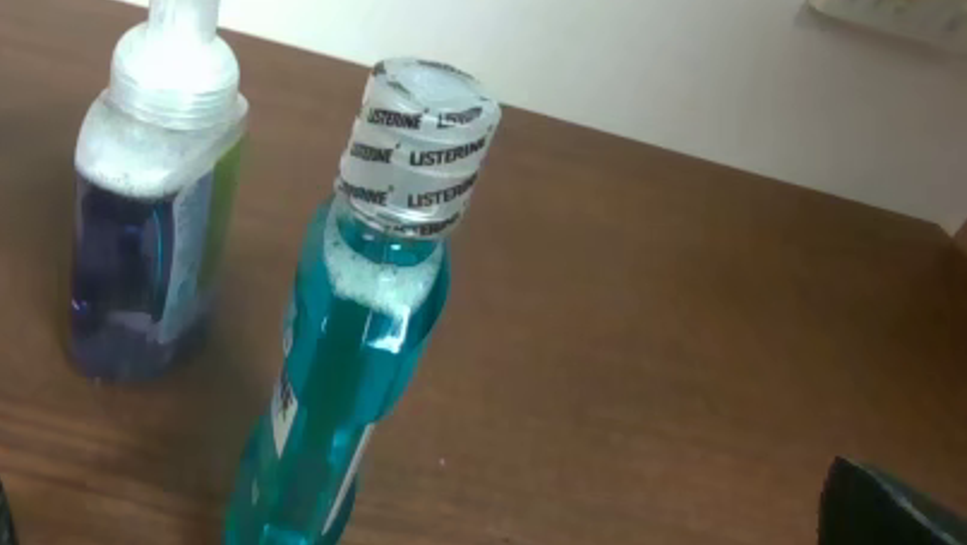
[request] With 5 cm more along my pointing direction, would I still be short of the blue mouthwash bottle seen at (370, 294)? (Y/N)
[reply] Y
